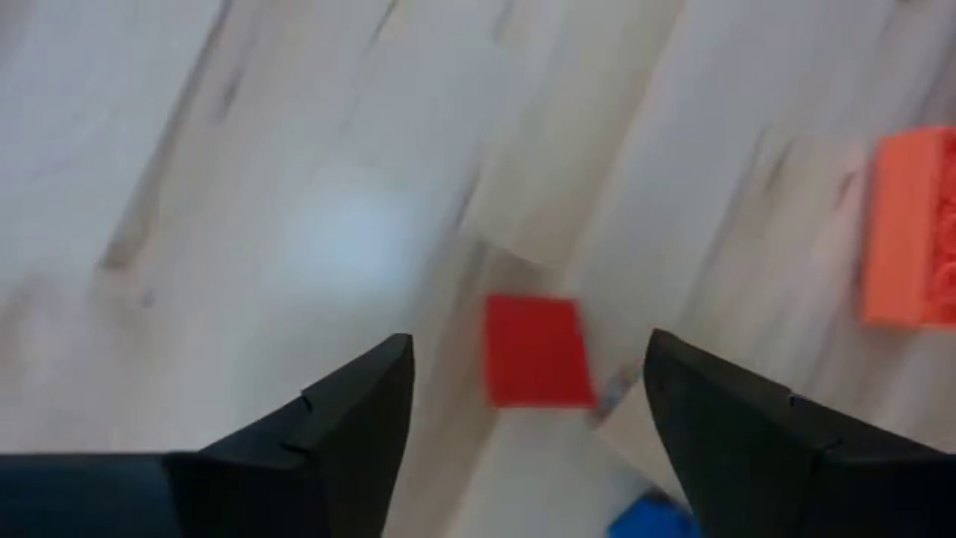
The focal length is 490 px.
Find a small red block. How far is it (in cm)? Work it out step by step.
Pixel: (534, 351)
Opposite edges: (540, 296), (540, 407)
Size in pixels = 407 - 296 = 111 px
Actual size ≈ 3.5 cm
Distance = focal length · actual size / size in pixels = 490 · 3.5 / 111 = 15.5 cm
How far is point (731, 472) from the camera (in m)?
0.074
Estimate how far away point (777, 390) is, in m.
0.075
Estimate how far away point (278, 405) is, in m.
0.152
